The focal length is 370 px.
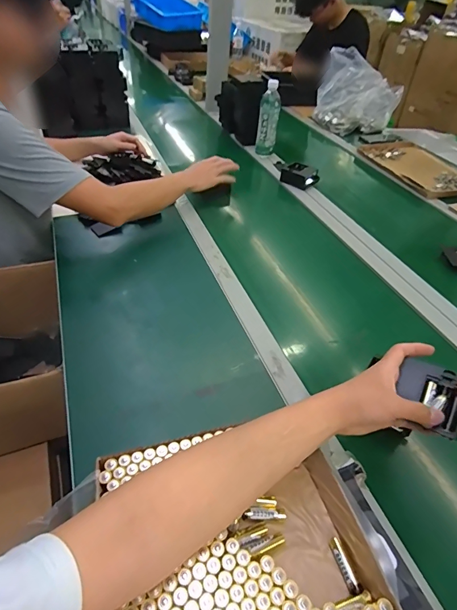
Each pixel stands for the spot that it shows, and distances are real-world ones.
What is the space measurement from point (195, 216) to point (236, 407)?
0.564 meters

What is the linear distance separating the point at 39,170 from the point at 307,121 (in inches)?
53.53

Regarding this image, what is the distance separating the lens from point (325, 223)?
115.2 centimetres

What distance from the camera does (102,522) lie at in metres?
0.305

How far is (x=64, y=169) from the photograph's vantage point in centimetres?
71.9

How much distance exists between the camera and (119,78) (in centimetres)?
128.5

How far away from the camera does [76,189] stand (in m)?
0.718

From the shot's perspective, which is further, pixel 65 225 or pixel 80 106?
pixel 80 106

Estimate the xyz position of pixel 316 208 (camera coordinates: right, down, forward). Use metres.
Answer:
(0.274, -0.298, 1.140)

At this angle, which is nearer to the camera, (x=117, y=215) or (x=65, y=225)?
(x=117, y=215)

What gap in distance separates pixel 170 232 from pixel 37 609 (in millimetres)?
738

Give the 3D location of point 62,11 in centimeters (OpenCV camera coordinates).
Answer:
(-78.3, -138.5, 174.0)

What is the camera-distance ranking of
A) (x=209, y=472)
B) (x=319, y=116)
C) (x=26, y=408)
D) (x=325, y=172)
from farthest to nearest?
(x=325, y=172) → (x=319, y=116) → (x=26, y=408) → (x=209, y=472)

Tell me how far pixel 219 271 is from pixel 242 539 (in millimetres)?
491

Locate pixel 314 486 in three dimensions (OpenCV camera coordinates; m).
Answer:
(0.105, 0.222, 0.451)

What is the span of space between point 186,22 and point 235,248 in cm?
200.1

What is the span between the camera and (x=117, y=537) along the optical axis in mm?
301

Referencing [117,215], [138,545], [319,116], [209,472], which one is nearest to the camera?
[138,545]

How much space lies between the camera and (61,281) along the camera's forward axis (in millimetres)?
719

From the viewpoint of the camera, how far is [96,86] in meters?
1.251

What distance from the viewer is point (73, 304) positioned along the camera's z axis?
67.4cm

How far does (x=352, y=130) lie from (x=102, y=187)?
122.6 centimetres

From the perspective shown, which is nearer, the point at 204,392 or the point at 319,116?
the point at 204,392
